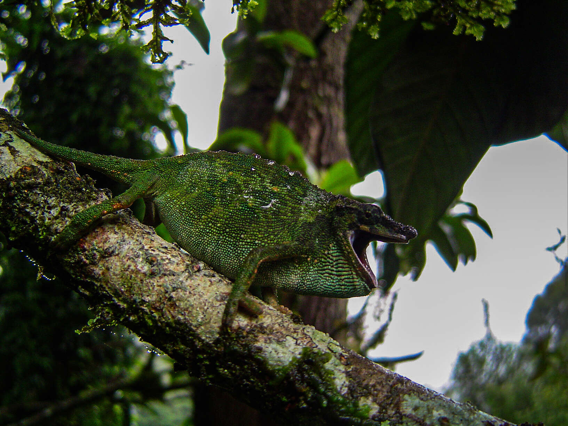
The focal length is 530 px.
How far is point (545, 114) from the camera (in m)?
0.163
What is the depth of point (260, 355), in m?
0.117
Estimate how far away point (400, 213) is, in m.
0.180
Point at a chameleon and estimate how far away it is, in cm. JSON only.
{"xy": [245, 220], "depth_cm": 15.0}
